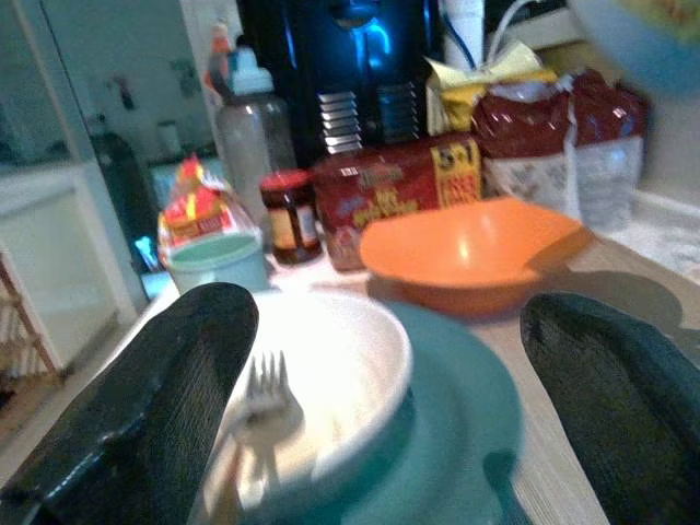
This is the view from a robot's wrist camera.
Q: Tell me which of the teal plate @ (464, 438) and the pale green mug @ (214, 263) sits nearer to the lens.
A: The teal plate.
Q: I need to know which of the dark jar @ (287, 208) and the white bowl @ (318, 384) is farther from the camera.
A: The dark jar.
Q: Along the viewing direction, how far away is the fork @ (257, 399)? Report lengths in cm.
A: Approx. 25.1 cm.
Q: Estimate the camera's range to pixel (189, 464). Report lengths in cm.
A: Approx. 7.2 cm.
